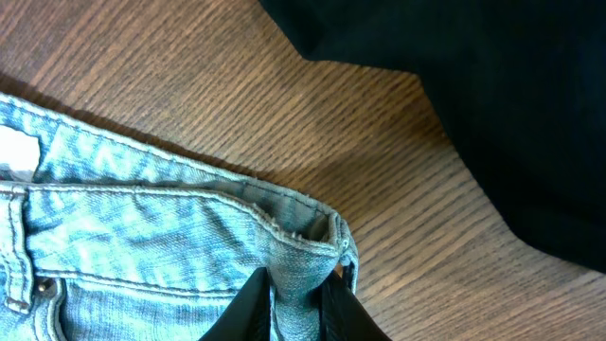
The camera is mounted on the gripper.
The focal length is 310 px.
Prompt: Toward the denim shorts @ column 142, row 231 in the image: is the black garment @ column 506, row 56 moved up or down?
Response: down

Prompt: Say the gripper slides left. Does it end up farther from the black garment @ column 506, row 56? Yes or no?
Response: yes

Prompt: Would a 0.018 m advance of the gripper leave its fingertips short of the spot where they're even with the white label @ column 20, row 148? Yes or no?
Response: yes

Prompt: Image-frame direction for moving the white label @ column 20, row 148 into line with the gripper: left or right?
Response: right

